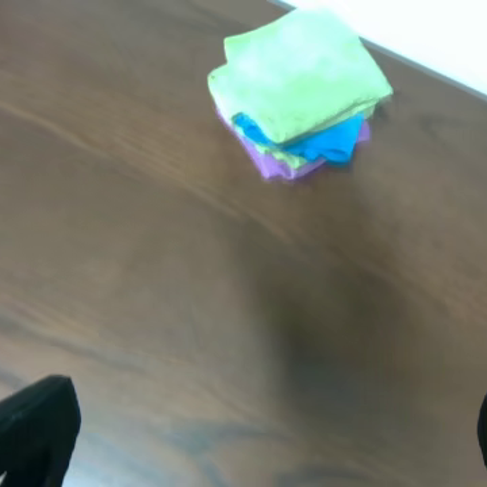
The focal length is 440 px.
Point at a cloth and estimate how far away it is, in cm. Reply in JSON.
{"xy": [300, 79], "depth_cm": 44.4}
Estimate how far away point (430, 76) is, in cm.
61.9
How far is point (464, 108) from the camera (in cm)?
60.6
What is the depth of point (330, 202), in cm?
50.1
